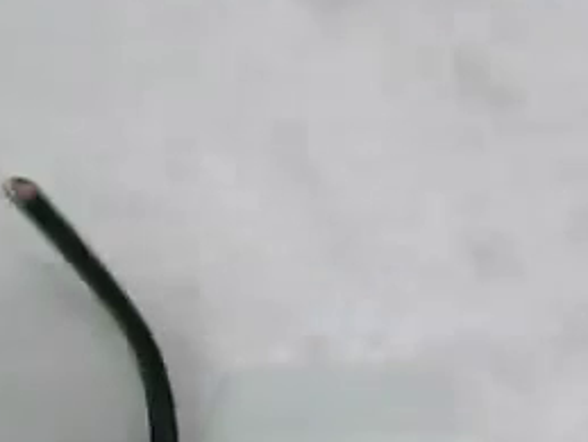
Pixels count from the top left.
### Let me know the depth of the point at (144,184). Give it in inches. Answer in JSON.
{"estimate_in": 5.8}

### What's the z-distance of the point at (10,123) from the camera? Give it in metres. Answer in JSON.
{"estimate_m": 0.144}

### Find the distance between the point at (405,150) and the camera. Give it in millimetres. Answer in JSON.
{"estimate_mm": 146}

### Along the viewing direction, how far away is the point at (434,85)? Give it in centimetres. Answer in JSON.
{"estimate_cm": 14.2}

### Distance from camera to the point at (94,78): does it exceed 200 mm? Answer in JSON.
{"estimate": false}

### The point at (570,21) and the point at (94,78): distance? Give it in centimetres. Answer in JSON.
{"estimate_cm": 6.4}

